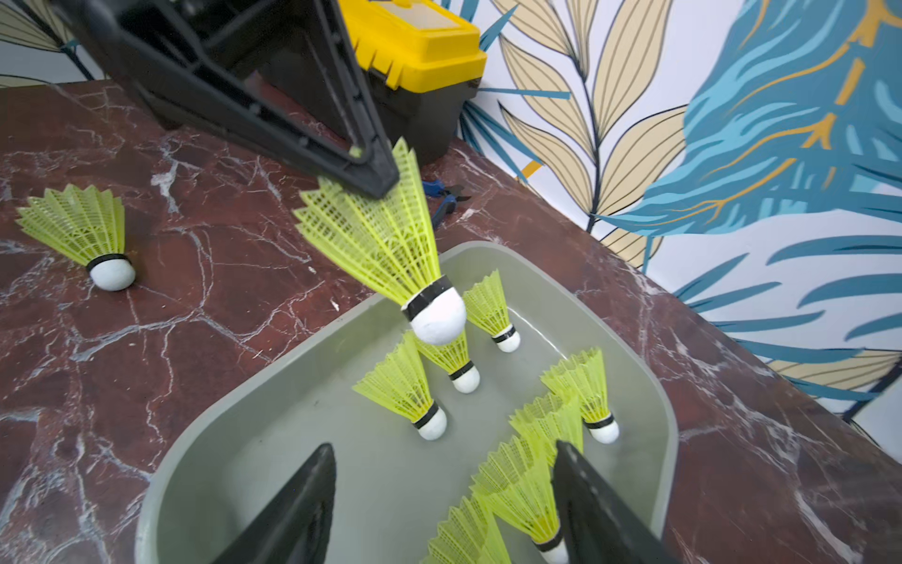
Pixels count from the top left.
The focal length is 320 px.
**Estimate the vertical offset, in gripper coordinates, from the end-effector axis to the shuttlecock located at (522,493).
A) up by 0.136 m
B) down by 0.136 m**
B)

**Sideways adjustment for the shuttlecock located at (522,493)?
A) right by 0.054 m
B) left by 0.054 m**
A)

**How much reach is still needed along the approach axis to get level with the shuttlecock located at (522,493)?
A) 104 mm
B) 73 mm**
B)

